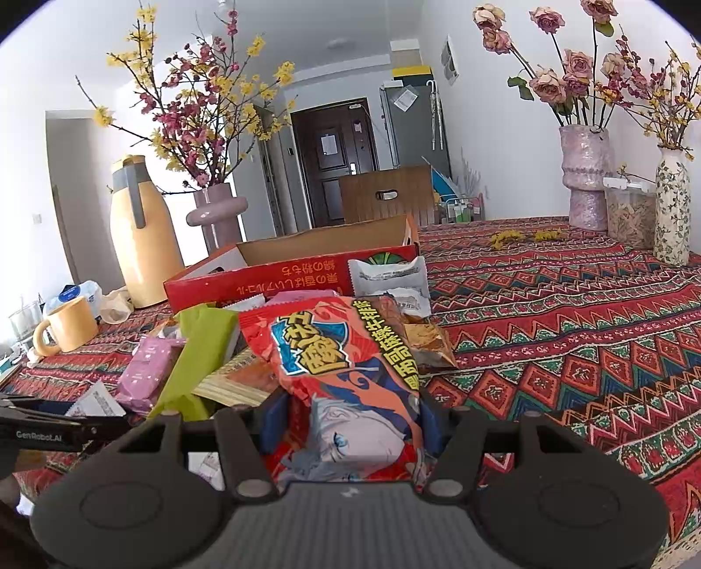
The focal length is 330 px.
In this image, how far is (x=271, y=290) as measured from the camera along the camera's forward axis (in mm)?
356

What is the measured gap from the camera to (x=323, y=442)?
105 mm

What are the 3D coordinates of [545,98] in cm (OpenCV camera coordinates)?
(36.2, -40.7, 42.5)

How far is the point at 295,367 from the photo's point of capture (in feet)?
0.430

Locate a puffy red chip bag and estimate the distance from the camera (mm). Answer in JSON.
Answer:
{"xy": [342, 377], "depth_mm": 127}

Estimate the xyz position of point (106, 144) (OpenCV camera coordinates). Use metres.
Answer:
(-2.760, -1.940, 2.505)

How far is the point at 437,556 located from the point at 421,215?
4.402 feet

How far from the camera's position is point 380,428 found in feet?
0.359

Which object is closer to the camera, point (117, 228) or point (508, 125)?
point (117, 228)

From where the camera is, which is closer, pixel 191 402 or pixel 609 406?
pixel 609 406

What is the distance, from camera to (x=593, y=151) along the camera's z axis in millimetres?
476

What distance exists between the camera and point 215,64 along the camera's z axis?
555 mm

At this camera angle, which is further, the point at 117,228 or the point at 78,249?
the point at 78,249

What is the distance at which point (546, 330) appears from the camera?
25.3cm

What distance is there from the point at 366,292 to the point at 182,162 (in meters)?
0.523

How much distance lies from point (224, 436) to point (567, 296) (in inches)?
14.05

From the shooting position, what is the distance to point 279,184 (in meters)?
3.762

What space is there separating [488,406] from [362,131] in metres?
4.977
